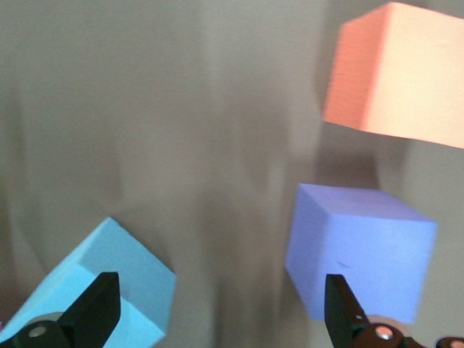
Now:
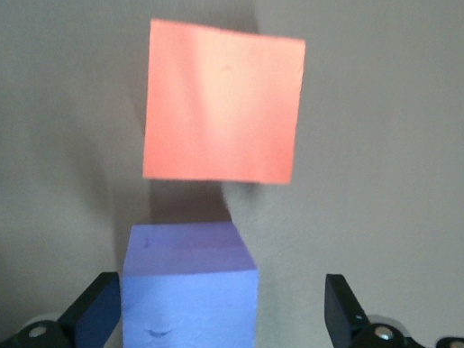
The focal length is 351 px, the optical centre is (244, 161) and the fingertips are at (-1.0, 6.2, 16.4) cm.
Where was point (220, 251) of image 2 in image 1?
[391, 208]
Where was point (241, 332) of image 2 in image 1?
[412, 276]
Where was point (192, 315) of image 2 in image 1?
[375, 255]
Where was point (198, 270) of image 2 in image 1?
[385, 216]
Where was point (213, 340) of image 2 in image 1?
[389, 279]
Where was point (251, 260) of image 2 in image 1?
[424, 216]
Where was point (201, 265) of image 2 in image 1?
[385, 213]
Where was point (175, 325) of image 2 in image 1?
[360, 261]
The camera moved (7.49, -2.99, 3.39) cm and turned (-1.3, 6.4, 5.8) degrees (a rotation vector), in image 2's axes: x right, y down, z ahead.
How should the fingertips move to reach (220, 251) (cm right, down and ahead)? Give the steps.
In image 1: (391, 208)
Lens distortion: small
With the camera's turn undone = (391, 208) rotated by (1.3, -6.4, -5.8) degrees = (350, 186)
Shift in x = 350 - 220 = 130 px
Pixels from centre = 350 - 244 = 106 px
Depth = (focal length × move right - pixels from centre × move ahead) / shift = (351 × 7.49 - 106 × 3.39) / 130 = (2628.99 - 359.34) / 130 = 2269.65 / 130 = 17.5 cm
Right of the camera = (x - centre x) × depth / focal length = (220 - 244) × 17.5 / 351 = -1.2 cm
Down from the camera = (y - centre y) × depth / focal length = (251 - 161) × 17.5 / 351 = 4.5 cm
Offset = (right, down, depth) - fingertips = (-1.2, 4.5, 17.5) - (-1.0, 6.2, 16.4) = (-0.2, -1.7, 1.1) cm
If I closed now, would that point be between the fingertips? maybe
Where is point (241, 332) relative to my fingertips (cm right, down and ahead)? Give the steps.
In image 1: (412, 276)
Lens distortion: small
With the camera's turn undone = (412, 276) rotated by (1.3, -6.4, -5.8) degrees = (375, 247)
Shift in x = 375 - 241 = 134 px
Pixels from centre = 375 - 244 = 131 px
Depth = (focal length × move right - pixels from centre × move ahead) / shift = (351 × 7.49 - 131 × 3.39) / 134 = (2628.99 - 444.09) / 134 = 2184.9 / 134 = 16.3 cm
Right of the camera = (x - centre x) × depth / focal length = (241 - 244) × 16.3 / 351 = -0.1 cm
Down from the camera = (y - centre y) × depth / focal length = (332 - 161) × 16.3 / 351 = 7.9 cm
Offset = (right, down, depth) - fingertips = (-0.1, 7.9, 16.3) - (-1.0, 6.2, 16.4) = (0.9, 1.7, -0.1) cm
If I closed now, would that point be between the fingertips? maybe
